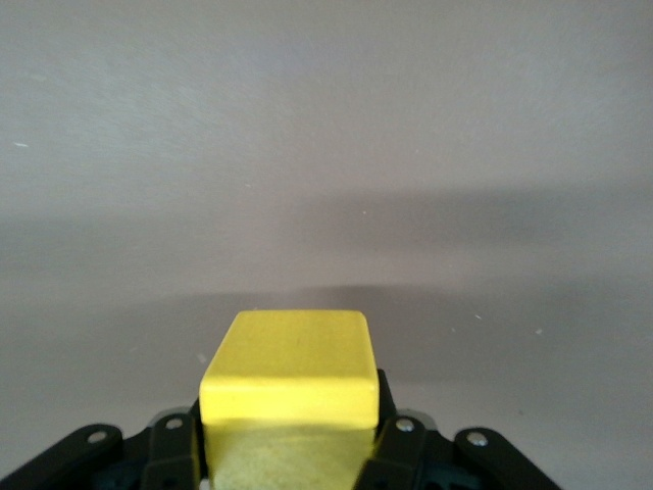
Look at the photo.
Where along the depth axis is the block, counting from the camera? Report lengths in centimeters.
11.5

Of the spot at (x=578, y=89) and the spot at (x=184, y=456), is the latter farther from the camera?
no

